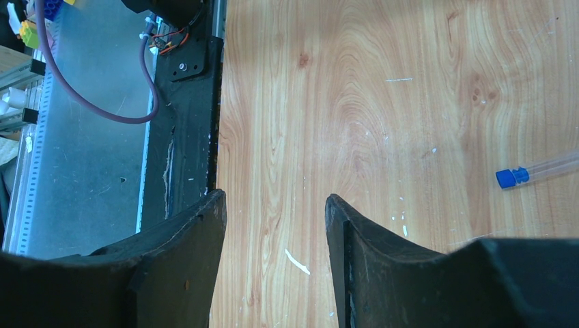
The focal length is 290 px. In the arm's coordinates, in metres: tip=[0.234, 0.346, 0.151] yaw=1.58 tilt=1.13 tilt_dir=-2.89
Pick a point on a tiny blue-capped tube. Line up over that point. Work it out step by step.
Tiny blue-capped tube: at (537, 171)
Going straight down, the gripper lands at: (348, 207)
Offset right in the image ~ 0.139 m
Offset up in the image ~ 0.022 m
Image right, in the arm's axes = (cos(yaw), sin(yaw)) = (cos(1.58), sin(1.58)) = (-0.009, 1.000)
Image up, in the arm's axes = (-sin(yaw), cos(yaw)) = (-1.000, -0.009)
Move = offset right * image right + offset up * image up = 0.139 * (-0.009, 1.000) + 0.022 * (-1.000, -0.009) = (-0.023, 0.139) m
Goal = tip + move = (0.234, 0.346) + (-0.023, 0.139) = (0.211, 0.485) m
Distance to move = sqrt((-0.023)**2 + 0.139**2) = 0.141 m
Already lined up (within 0.02 m)? 0.141 >= 0.02, so no
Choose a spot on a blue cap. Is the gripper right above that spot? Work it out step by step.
Blue cap: at (505, 177)
Going straight down, the gripper lands at: (348, 207)
Offset right in the image ~ 0.119 m
Offset up in the image ~ 0.017 m
Image right, in the arm's axes = (cos(yaw), sin(yaw)) = (cos(1.58), sin(1.58)) = (-0.009, 1.000)
Image up, in the arm's axes = (-sin(yaw), cos(yaw)) = (-1.000, -0.009)
Move = offset right * image right + offset up * image up = 0.119 * (-0.009, 1.000) + 0.017 * (-1.000, -0.009) = (-0.018, 0.119) m
Goal = tip + move = (0.234, 0.346) + (-0.018, 0.119) = (0.216, 0.465) m
Distance to move = sqrt((-0.018)**2 + 0.119**2) = 0.120 m
Lined up (within 0.02 m)? 0.120 >= 0.02, so no
